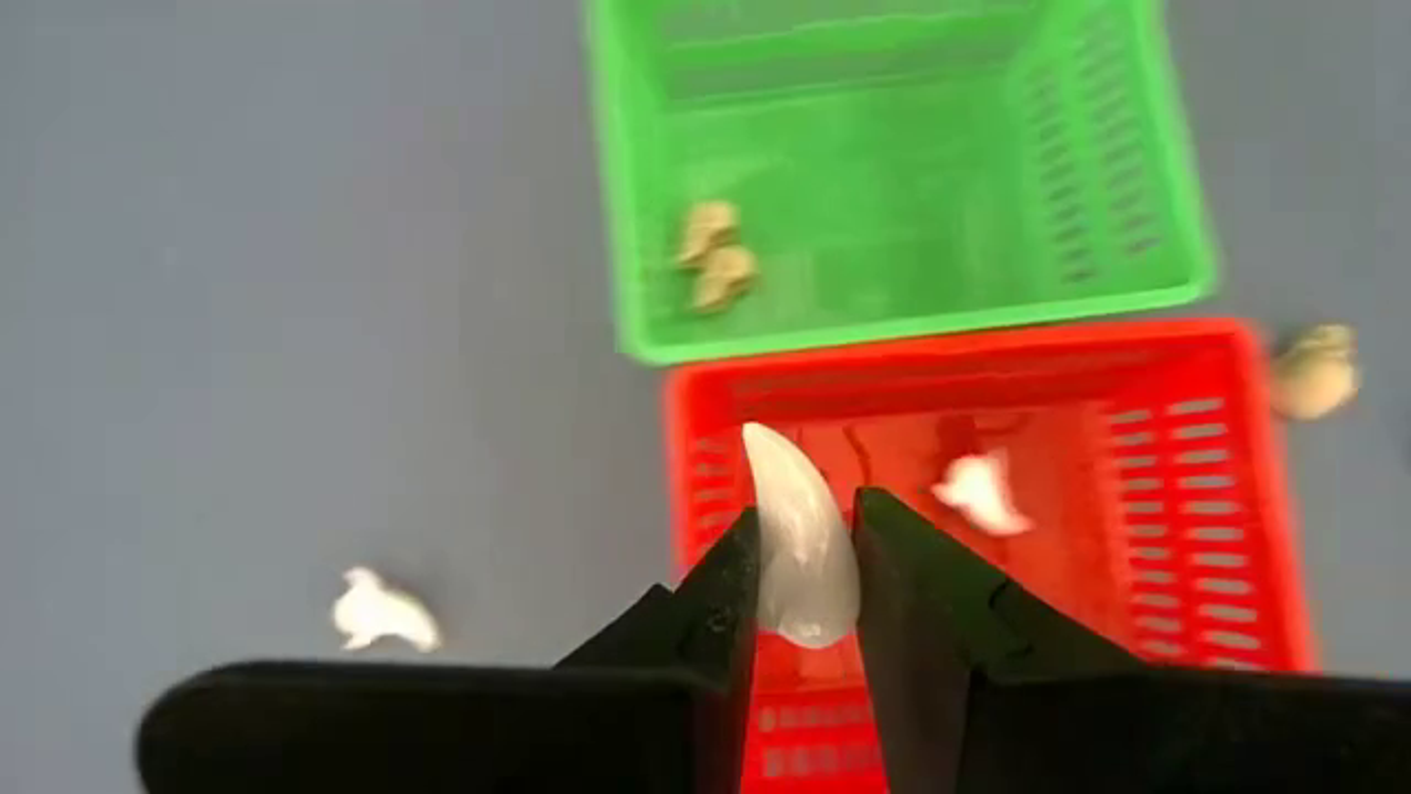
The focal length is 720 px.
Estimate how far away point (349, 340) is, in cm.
24.2
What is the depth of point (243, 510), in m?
0.235
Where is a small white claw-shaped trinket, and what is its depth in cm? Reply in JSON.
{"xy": [380, 614], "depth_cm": 22.4}
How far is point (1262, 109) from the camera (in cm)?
24.8
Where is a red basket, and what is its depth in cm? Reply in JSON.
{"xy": [1125, 406], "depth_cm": 22.0}
